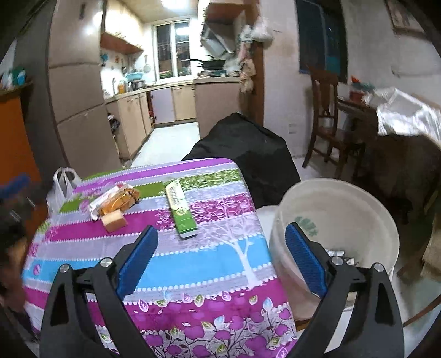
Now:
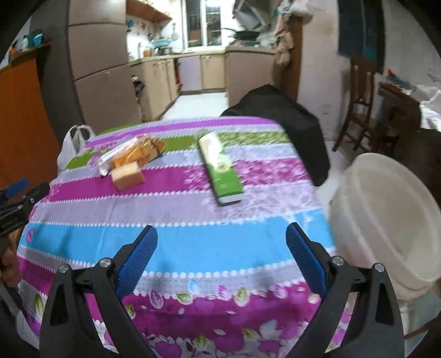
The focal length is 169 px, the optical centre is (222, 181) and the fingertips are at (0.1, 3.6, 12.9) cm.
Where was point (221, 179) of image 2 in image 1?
[181, 220]
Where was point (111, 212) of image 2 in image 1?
[105, 249]
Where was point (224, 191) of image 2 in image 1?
[183, 229]
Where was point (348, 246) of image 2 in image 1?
[281, 261]
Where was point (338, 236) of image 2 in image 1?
[273, 254]
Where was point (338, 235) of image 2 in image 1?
[273, 253]
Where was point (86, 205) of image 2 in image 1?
[84, 244]
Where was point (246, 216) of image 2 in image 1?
[201, 245]
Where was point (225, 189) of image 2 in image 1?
[184, 227]
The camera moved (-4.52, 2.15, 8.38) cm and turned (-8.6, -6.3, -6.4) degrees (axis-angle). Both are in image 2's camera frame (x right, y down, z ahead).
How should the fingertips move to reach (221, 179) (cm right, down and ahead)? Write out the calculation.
Match in image 1: (181, 220)
Lens distortion: too large to triangulate
Estimated depth ~ 22.3 cm
Right of the camera = (x - centre x) * depth / focal length = (221 - 222) * 22.3 / 169 = -0.1 cm
Down from the camera = (y - centre y) * depth / focal length = (179 - 181) * 22.3 / 169 = -0.3 cm
From the fingertips = (right, down, depth) - fingertips = (-0.1, -0.3, 22.3) - (0.1, 3.6, 12.9) = (-0.2, -3.9, 9.4) cm
Between the fingers? no
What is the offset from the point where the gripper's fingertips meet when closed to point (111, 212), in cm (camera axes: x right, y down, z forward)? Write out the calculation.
Match in image 1: (105, 249)
Lens distortion: too large to triangulate
Estimated depth ~ 21.0 cm
Right of the camera ~ -16.5 cm
Down from the camera ~ 4.6 cm
From the fingertips = (right, down, depth) - fingertips = (-16.5, 4.6, 21.0) - (0.1, 3.6, 12.9) = (-16.6, 1.0, 8.1) cm
Between the fingers? no
